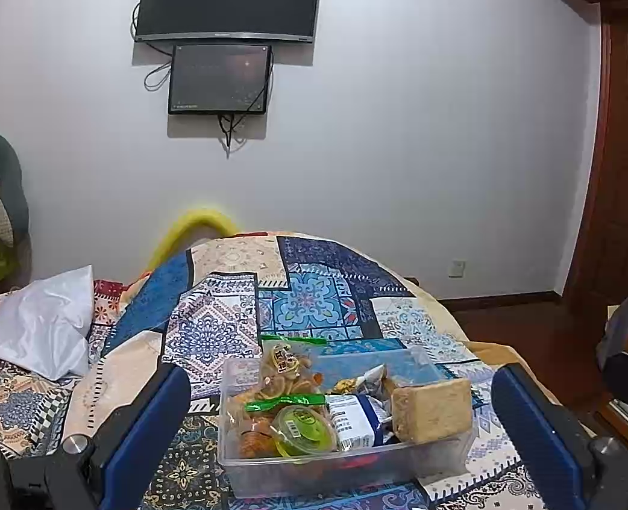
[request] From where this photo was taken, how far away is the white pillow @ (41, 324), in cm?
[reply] 76.7
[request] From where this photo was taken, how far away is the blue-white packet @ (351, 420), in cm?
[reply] 35.2
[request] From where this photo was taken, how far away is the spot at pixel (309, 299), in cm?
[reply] 72.5
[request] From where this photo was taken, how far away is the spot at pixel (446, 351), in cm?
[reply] 59.1
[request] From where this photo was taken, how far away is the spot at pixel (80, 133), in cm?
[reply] 130.8
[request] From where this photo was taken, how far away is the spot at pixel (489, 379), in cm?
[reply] 49.3
